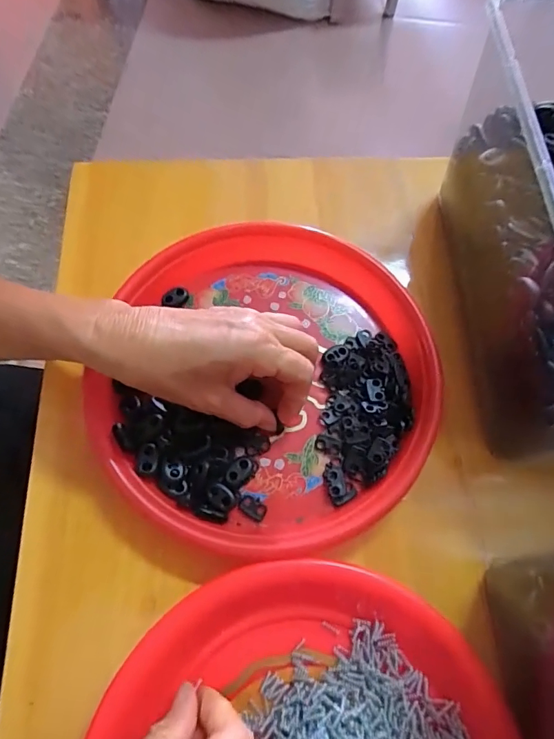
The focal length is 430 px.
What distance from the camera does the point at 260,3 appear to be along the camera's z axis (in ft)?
4.651

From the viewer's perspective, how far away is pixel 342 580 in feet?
0.840

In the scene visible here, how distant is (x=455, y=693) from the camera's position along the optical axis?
9.66 inches

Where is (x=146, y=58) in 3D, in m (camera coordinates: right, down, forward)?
(-0.445, -1.058, 1.481)

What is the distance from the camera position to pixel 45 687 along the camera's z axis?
0.824 feet

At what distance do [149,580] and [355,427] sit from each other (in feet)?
0.544

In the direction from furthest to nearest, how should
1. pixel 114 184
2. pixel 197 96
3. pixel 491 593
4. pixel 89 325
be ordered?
pixel 197 96
pixel 114 184
pixel 491 593
pixel 89 325

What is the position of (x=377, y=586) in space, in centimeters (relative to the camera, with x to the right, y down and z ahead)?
(5.9, 12.7, 25.5)

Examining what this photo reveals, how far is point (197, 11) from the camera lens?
4.871 feet

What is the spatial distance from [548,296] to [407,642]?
220mm

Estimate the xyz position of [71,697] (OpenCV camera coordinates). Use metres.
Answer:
(-0.117, 0.187, 0.248)

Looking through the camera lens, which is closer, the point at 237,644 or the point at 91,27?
the point at 237,644

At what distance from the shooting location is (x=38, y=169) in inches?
41.60

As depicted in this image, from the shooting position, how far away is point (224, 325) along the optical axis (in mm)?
248

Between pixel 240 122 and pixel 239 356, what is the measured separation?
5.689 feet

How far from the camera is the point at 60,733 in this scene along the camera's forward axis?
9.34 inches

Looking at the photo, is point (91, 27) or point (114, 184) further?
point (91, 27)

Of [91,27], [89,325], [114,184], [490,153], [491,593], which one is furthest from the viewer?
[91,27]

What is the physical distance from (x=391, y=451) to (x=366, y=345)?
0.084 m

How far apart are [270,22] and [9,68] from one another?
0.890 meters

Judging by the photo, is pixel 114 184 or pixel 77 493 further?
pixel 114 184

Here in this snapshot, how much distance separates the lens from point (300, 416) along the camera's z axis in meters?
0.313

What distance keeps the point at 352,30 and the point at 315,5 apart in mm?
160
